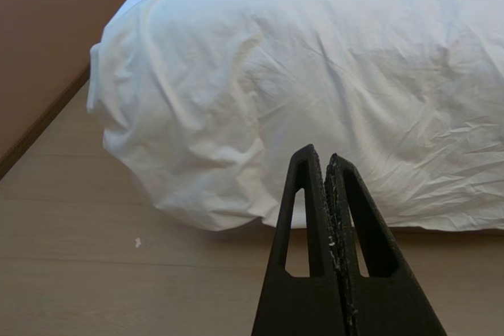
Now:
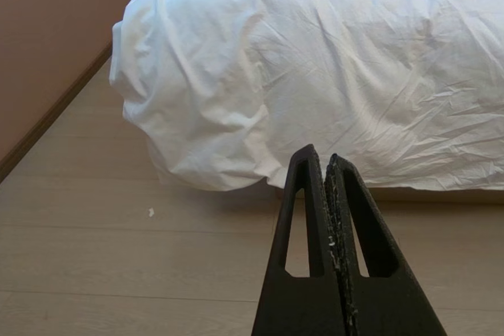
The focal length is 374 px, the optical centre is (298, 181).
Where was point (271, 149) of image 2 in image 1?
[266, 186]
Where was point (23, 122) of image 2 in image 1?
[2, 140]
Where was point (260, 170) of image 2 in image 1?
[255, 209]
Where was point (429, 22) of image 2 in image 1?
[446, 50]
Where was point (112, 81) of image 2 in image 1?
[90, 109]
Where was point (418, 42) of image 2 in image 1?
[433, 73]
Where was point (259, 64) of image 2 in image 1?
[253, 94]
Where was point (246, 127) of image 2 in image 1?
[239, 163]
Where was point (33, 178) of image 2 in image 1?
[11, 202]
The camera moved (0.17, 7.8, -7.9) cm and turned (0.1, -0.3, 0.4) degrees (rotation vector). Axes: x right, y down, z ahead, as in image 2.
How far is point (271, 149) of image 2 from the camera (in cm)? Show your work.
In image 1: (266, 186)
Lens distortion: small
Without the rotation = (266, 186) rotated by (-0.1, 0.3, -0.4) degrees = (268, 187)
Parallax in y = 187 - 149 = 38 px
Pixels from centre = 187 - 181 = 6 px
Depth = (focal length * move down - pixels from centre * move ahead) / parallax = (374 * 7.8 - 6 * (-7.9)) / 38 = (2917.2 - (-47.4)) / 38 = 2964.6 / 38 = 78.0 cm
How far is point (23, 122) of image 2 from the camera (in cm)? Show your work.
In image 1: (2, 140)
Lens distortion: small
Without the rotation = (2, 140) rotated by (-0.1, 0.3, -0.4) degrees = (5, 143)
Parallax in y = 143 - 122 = 21 px
Pixels from centre = 143 - 181 = -38 px
Depth = (focal length * move down - pixels from centre * move ahead) / parallax = (374 * 7.8 - (-38) * (-7.9)) / 21 = (2917.2 - 300.2) / 21 = 2617 / 21 = 124.6 cm
